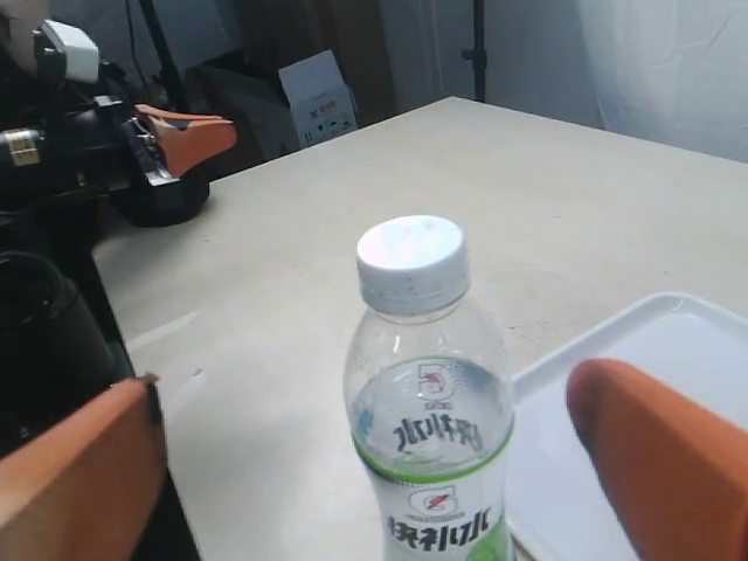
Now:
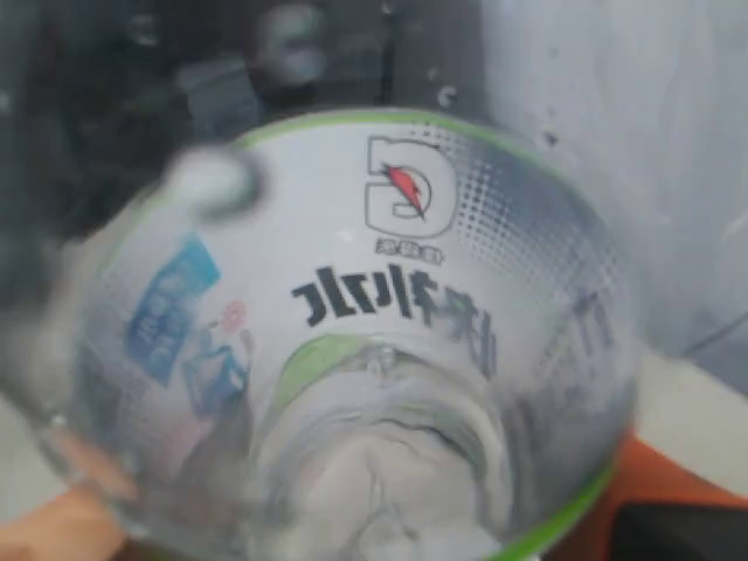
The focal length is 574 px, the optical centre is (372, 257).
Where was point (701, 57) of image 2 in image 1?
out of view
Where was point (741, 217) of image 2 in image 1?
out of view
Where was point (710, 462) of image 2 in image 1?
out of view
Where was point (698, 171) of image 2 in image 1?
out of view
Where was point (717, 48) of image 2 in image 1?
out of view
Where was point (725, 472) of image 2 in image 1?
out of view
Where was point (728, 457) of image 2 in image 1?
out of view
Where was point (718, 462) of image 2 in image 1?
out of view
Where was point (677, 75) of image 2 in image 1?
out of view
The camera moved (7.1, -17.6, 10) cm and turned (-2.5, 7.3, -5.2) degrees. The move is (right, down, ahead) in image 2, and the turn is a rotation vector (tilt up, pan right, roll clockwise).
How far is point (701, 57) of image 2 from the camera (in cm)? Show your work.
Same point in image 1: out of view, so can't triangulate
Estimated depth ≈ 54.9 cm
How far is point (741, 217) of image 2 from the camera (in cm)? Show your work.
Same point in image 1: out of view, so can't triangulate
Estimated depth ≈ 56.5 cm
